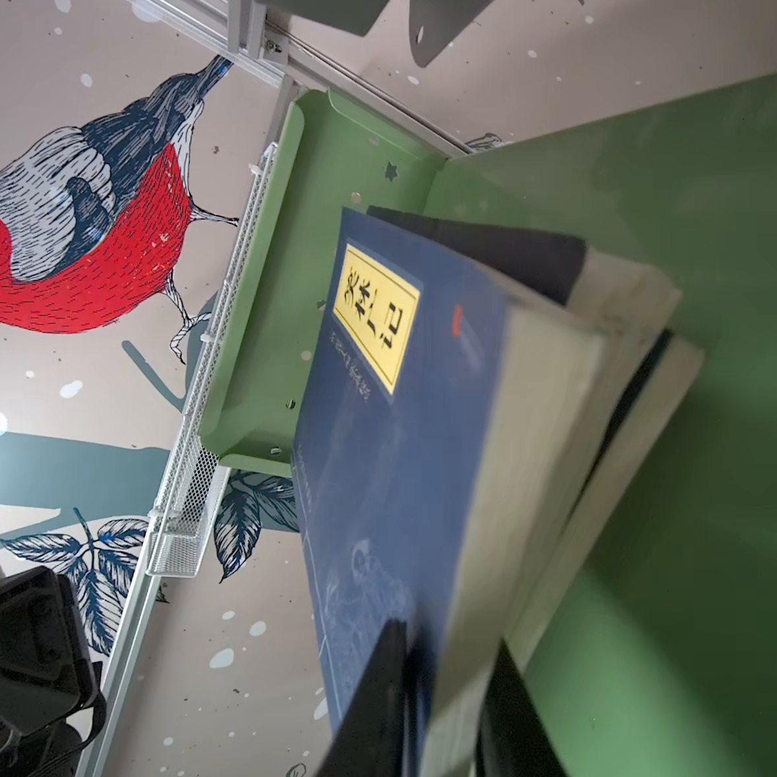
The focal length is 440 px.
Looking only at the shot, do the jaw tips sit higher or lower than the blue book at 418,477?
In the shot, the jaw tips appear lower than the blue book at 418,477.
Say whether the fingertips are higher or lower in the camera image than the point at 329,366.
In the camera image, the fingertips appear lower than the point at 329,366.
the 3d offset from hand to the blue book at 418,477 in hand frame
That's 6 millimetres to the left, 26 millimetres up and 20 millimetres forward.
